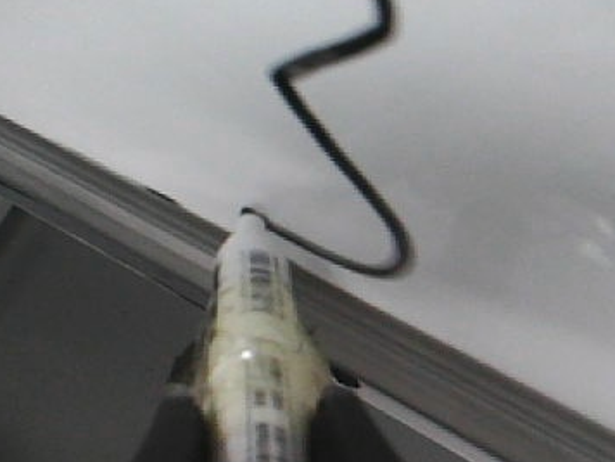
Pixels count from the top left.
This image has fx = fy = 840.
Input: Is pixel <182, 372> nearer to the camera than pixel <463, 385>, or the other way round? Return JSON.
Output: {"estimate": "pixel <182, 372>"}
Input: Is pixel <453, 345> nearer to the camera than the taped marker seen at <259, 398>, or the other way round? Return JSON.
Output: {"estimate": "taped marker seen at <259, 398>"}
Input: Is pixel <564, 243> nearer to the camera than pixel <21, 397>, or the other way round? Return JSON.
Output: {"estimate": "pixel <564, 243>"}
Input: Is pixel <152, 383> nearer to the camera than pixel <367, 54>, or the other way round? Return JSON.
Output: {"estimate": "pixel <367, 54>"}
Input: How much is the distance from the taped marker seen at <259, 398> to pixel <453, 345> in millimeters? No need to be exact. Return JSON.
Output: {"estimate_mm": 74}
